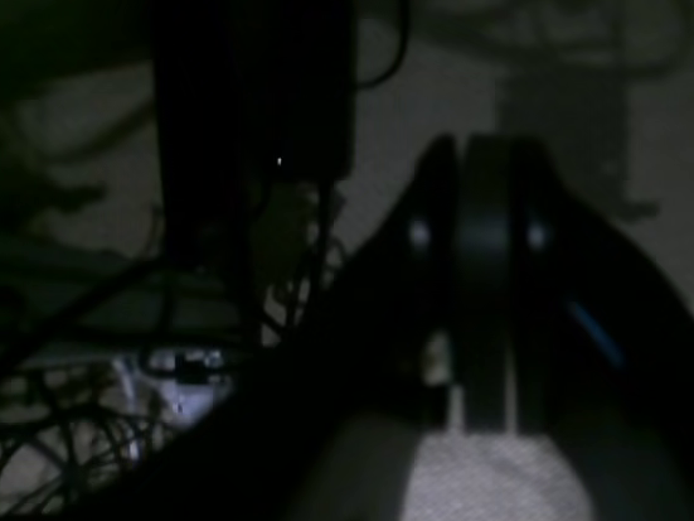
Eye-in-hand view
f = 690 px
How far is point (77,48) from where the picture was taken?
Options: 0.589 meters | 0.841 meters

0.589 meters

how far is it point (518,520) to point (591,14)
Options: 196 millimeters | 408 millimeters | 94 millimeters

408 millimeters

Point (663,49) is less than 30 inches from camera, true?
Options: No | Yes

Yes

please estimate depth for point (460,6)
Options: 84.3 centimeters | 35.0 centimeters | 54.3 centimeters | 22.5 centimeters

54.3 centimeters

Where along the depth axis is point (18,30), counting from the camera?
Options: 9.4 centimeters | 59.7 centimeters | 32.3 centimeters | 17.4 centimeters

59.7 centimeters

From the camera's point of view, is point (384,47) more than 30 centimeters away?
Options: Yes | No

Yes

